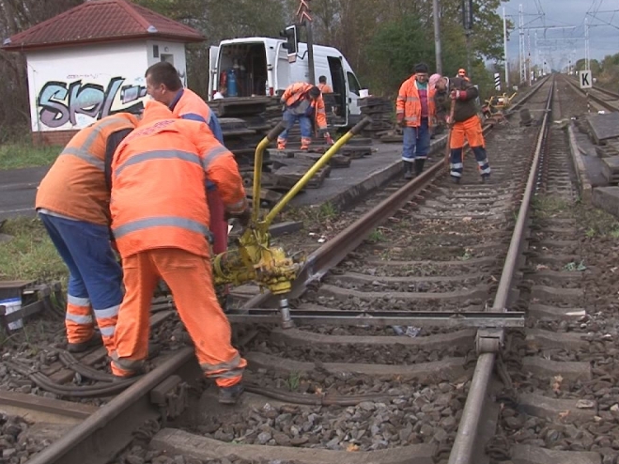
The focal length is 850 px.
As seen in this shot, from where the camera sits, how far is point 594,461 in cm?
327

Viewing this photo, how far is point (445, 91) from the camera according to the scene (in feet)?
47.7

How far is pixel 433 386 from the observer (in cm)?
419

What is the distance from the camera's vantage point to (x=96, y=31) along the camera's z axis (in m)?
22.5

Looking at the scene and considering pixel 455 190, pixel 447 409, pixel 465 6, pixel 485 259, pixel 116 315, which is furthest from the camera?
pixel 465 6

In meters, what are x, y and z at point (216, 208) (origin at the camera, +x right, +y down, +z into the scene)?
(-0.52, -0.13, 4.71)

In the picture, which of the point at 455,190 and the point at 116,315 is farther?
the point at 455,190

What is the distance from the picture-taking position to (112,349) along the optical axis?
447 cm

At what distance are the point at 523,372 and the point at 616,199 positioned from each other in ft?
16.6

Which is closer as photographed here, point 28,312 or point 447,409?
point 447,409

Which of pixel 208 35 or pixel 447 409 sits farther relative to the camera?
pixel 208 35

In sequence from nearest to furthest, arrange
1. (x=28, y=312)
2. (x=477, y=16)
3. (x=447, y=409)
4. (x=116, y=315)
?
(x=447, y=409)
(x=116, y=315)
(x=28, y=312)
(x=477, y=16)

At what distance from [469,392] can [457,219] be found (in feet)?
18.9

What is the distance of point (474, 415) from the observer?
341 cm

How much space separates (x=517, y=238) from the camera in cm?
700

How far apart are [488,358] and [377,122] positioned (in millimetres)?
19457

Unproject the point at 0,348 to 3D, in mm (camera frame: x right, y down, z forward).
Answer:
(-1878, 704, 5131)

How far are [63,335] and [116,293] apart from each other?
0.98 meters

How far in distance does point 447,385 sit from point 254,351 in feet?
3.97

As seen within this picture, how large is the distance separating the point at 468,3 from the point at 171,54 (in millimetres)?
14312

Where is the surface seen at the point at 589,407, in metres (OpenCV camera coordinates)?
(1.25, 0.78, 3.82)

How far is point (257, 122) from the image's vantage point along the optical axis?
423 inches

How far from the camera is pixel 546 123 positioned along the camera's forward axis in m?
24.3
